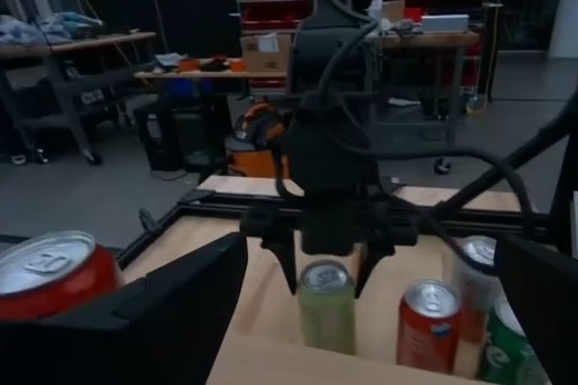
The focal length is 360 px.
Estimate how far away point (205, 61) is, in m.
2.859
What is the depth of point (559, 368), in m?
0.081
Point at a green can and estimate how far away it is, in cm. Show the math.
Position in the image: (326, 287)
Opposite edges: (301, 308), (354, 307)
Size in the image = sqrt((354 - 301)**2 + (308 - 307)**2) = 53 px
True size ~ 5.7 cm
Depth = focal length * true size / size in the image = 360 * 5.7 / 53 = 38.7 cm
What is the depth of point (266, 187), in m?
0.841
